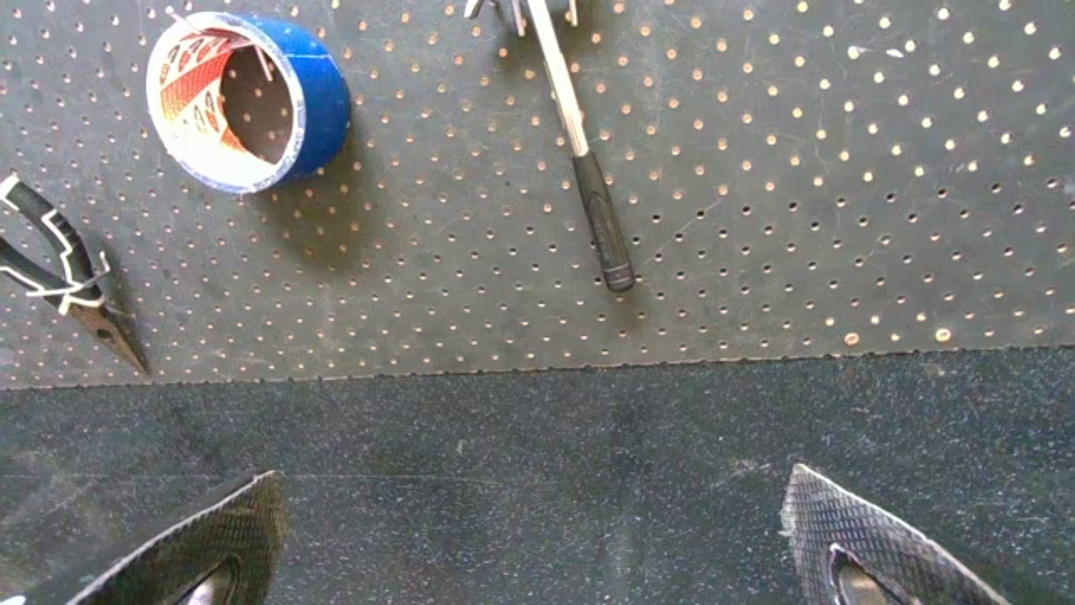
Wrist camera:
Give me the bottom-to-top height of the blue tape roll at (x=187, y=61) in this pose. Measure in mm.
243 mm.
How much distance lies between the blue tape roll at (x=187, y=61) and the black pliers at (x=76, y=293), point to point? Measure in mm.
215 mm.
